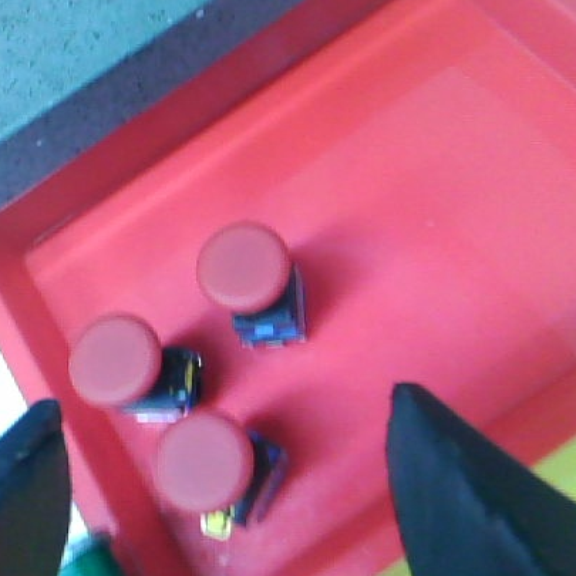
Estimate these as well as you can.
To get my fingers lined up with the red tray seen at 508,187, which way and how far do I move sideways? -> 13.5 centimeters to the right
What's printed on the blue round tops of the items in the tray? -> The tops are red, not blue, with no visible print.
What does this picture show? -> A gripper's view of a red tray with three small round-topped items in it.
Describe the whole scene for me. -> A red tray holds three small items with round, dull red tops and dark, patterned lower parts, grouped towards its left side. Two dark gripper fingers reach in from the lower left and lower right edges. A speckled grey-green surface shows at the top left, with bits of green and yellow near the bottom.
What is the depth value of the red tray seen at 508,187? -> 34.0 centimeters
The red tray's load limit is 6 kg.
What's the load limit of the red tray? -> The red tray's load limit is 6 kg.
